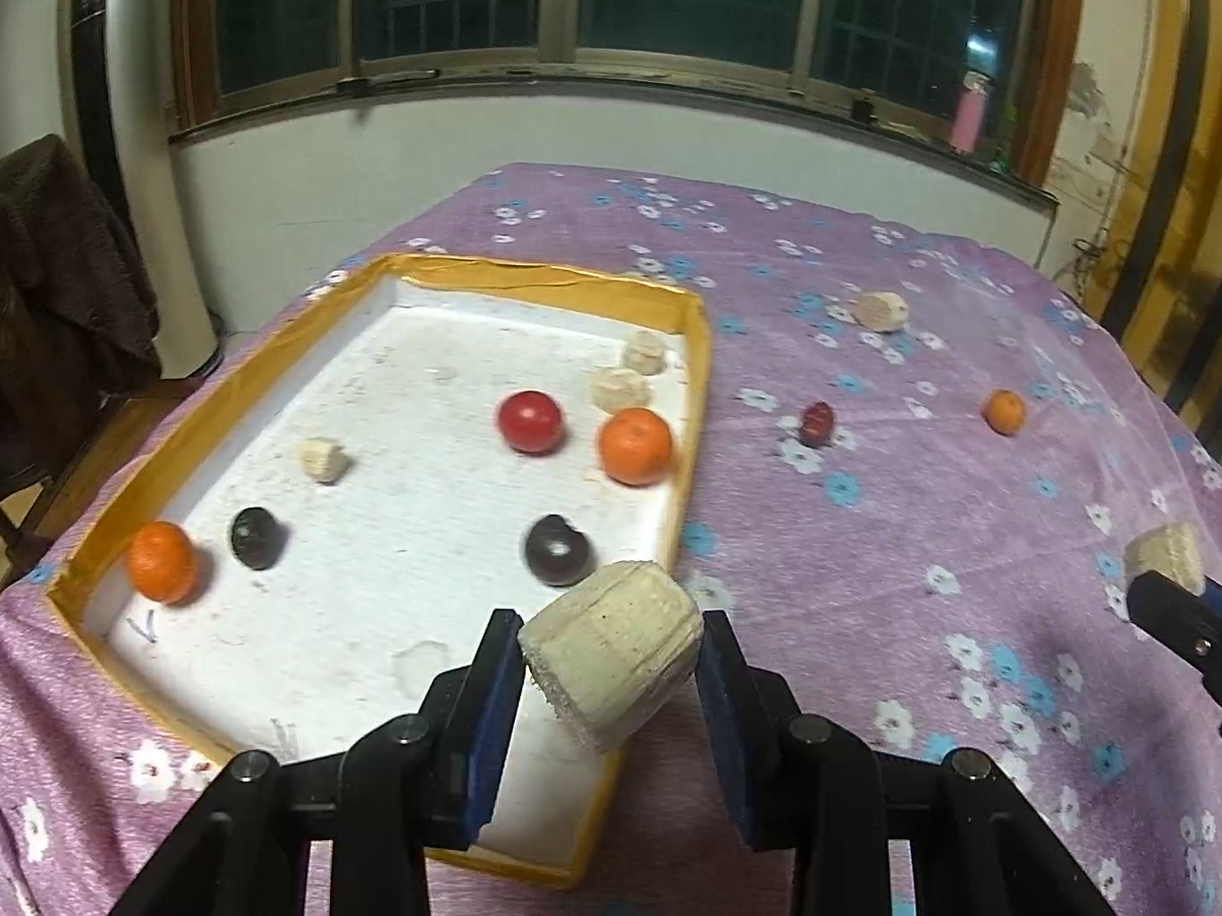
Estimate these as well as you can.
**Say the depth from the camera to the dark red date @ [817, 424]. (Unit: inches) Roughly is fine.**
11 in

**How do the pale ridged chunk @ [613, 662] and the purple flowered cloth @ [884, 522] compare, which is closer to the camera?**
The pale ridged chunk

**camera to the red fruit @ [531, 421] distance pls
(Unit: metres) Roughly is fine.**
0.24 m

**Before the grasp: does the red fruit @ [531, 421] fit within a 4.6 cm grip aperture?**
Yep

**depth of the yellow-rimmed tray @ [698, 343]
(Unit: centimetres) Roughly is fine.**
28 cm

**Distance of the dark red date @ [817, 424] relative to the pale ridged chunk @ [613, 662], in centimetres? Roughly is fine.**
22 cm

